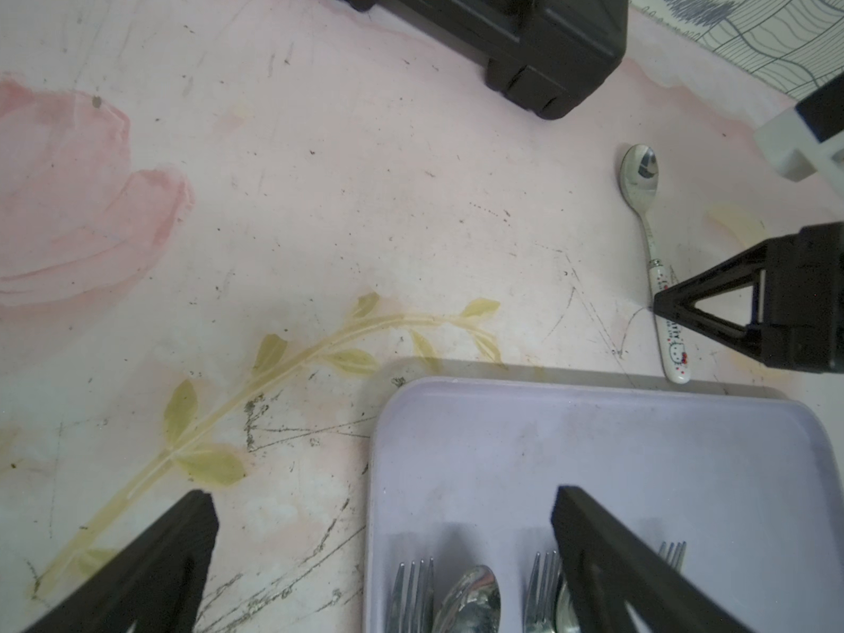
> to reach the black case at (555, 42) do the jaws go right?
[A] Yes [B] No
[A]
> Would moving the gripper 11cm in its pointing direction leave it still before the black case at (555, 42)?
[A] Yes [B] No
[A]
